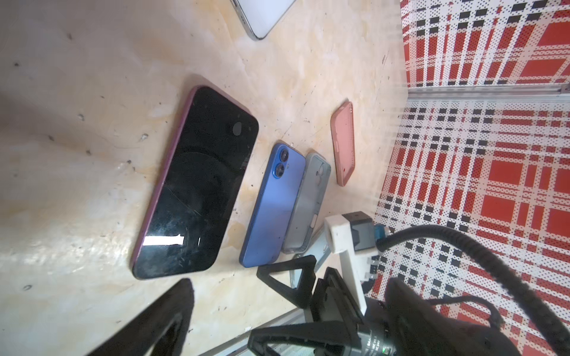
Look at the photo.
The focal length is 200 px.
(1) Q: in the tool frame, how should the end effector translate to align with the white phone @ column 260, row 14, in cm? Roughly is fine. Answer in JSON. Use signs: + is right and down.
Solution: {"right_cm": -2, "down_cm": -13}
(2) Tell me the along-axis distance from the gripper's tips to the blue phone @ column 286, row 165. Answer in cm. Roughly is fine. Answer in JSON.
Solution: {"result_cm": 18}
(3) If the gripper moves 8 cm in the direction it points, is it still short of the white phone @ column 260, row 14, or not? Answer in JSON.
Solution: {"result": true}
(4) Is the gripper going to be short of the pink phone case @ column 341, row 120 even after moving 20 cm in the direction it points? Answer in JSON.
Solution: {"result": true}
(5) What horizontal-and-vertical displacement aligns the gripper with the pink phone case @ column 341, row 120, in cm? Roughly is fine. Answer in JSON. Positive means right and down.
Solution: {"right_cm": 10, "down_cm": -1}
